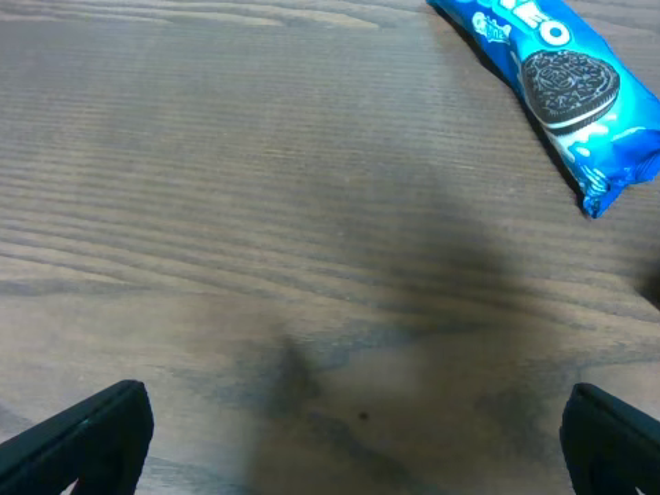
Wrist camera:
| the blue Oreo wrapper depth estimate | 18.1 cm. |
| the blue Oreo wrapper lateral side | Right. |
